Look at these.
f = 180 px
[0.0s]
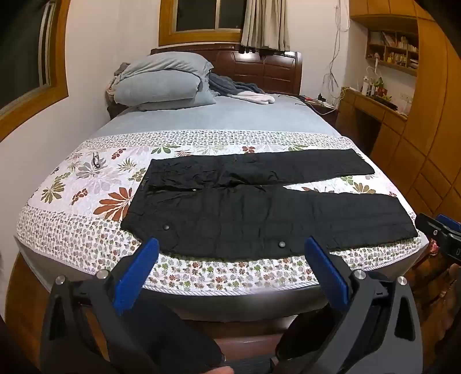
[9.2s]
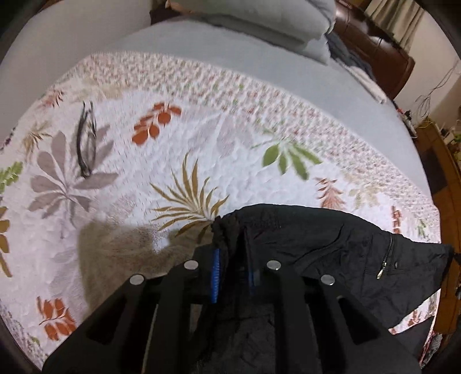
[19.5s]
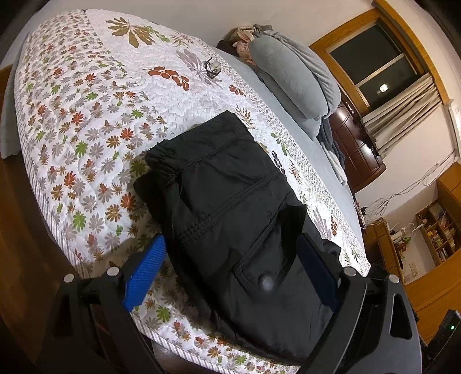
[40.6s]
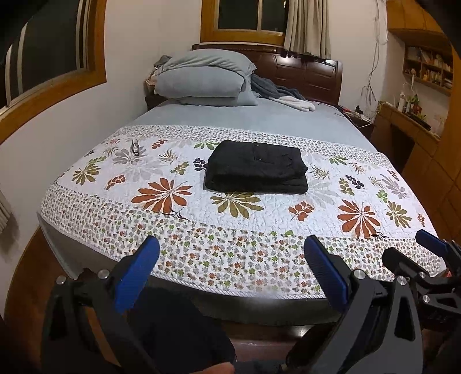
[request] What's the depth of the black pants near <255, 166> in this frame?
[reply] About 0.527m
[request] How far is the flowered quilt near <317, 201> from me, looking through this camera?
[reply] About 0.502m
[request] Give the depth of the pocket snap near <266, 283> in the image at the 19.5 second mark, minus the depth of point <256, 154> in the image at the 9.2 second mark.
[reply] -0.129m
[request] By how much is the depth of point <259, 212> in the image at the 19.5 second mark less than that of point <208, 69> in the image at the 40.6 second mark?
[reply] 0.933m
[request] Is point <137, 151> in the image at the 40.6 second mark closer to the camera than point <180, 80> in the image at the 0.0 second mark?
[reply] Yes
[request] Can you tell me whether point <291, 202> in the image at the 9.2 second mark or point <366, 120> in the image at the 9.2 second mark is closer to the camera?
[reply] Point <291, 202> in the image at the 9.2 second mark
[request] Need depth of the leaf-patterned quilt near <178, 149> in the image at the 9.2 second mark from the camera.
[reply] About 0.227m
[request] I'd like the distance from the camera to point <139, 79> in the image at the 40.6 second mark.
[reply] About 1.552m
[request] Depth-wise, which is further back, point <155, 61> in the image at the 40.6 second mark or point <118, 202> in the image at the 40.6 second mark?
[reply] Point <155, 61> in the image at the 40.6 second mark
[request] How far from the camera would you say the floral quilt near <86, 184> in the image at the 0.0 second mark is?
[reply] About 0.492m
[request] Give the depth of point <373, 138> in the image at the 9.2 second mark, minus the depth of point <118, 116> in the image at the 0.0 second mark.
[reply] -0.693m
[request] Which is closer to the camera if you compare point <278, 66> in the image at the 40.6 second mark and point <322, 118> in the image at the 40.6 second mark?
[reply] Point <322, 118> in the image at the 40.6 second mark
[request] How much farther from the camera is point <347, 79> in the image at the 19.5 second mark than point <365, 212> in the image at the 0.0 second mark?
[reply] 0.984m
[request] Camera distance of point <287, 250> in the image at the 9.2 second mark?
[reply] About 0.176m
